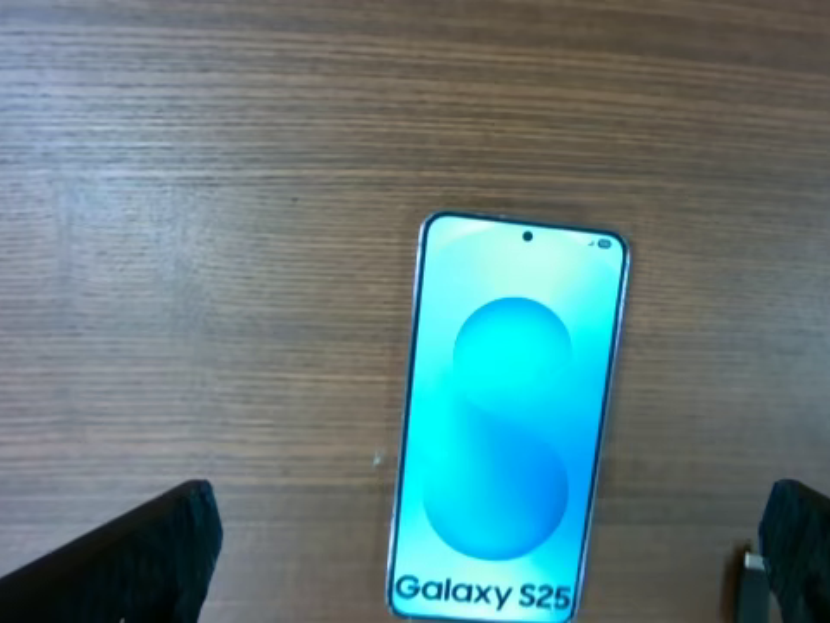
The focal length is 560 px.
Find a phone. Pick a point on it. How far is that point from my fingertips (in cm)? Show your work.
Where the fingertips would meet: pixel (489, 511), depth ≈ 9.5 cm
Phone: pixel (519, 282), depth ≈ 18.8 cm
Ahead = object depth − fingertip depth = 18.8 − 9.5 = 9.3 cm
Right of the fingertips ≈ 0.9 cm
Down from the fingertips ≈ -4.4 cm
Straight-line distance = √(ahead² + right² + down²) = √(9.3² + 0.9² + (-4.4)²) = 10.3 cm
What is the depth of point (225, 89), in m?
0.18
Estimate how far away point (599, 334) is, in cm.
19.2
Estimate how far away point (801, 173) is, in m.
0.20
